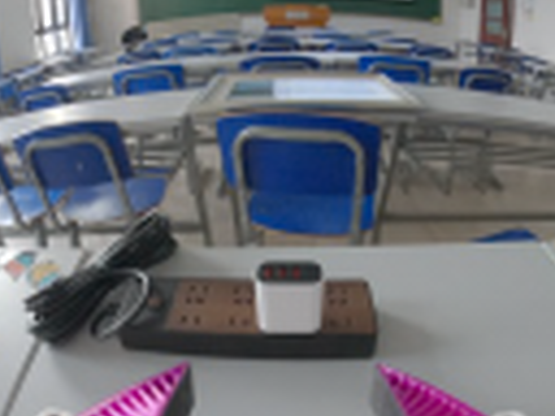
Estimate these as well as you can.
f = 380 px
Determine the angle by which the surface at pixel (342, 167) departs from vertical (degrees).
10
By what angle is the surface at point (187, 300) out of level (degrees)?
1
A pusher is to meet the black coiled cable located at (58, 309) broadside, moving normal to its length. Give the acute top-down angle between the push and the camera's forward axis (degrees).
61
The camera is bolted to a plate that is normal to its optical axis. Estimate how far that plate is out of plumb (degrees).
30
